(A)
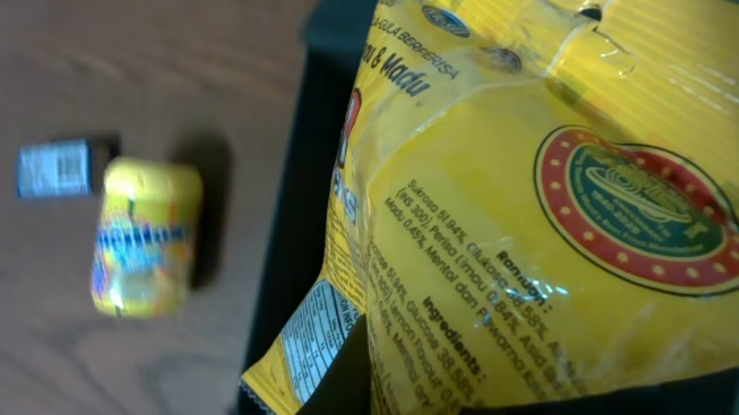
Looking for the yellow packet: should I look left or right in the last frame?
right
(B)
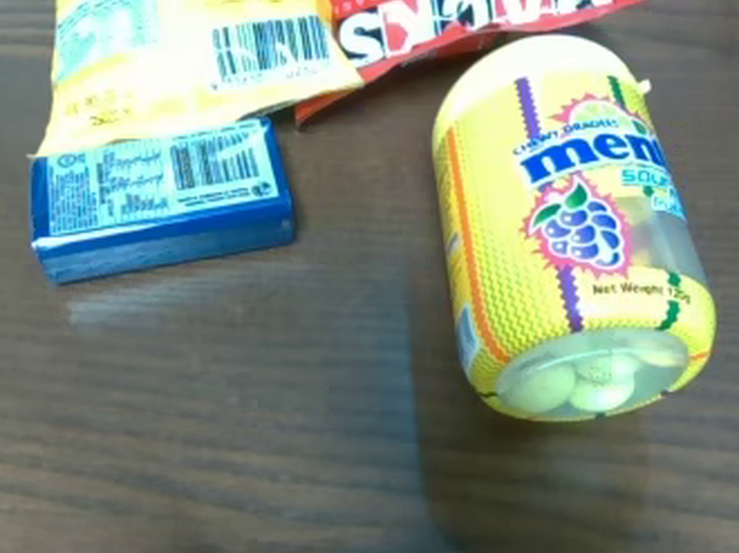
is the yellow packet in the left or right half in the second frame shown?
left
